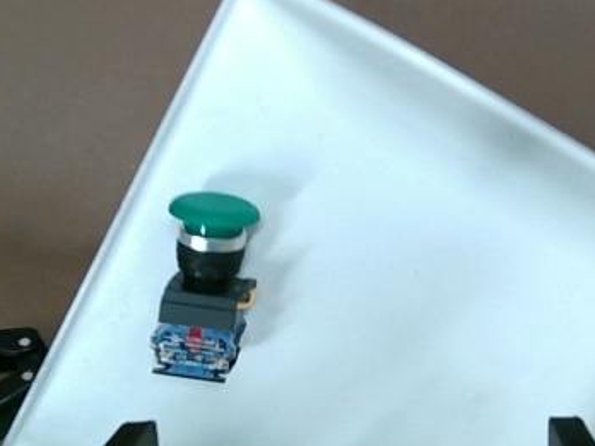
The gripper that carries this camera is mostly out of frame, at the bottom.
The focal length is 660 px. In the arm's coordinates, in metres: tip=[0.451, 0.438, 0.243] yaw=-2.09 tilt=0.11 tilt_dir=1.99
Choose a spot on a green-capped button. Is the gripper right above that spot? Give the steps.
Green-capped button: at (209, 214)
Going straight down, the gripper lands at: (389, 263)
Gap right in the image ≈ -0.068 m
Gap up in the image ≈ 0.030 m
Image right, in the arm's axes = (cos(yaw), sin(yaw)) = (cos(-2.09), sin(-2.09)) = (-0.496, -0.868)
Image up, in the arm's axes = (-sin(yaw), cos(yaw)) = (0.868, -0.496)
Move = gap right · image right + gap up · image up = -0.068 · (-0.496, -0.868) + 0.030 · (0.868, -0.496) = (0.060, 0.044) m
Target = tip + move = (0.451, 0.438) + (0.060, 0.044) = (0.511, 0.482) m
Distance to move = √(0.060² + 0.044²) = 0.074 m
Lined up (within 0.02 m)? 0.074 ≥ 0.02, so no
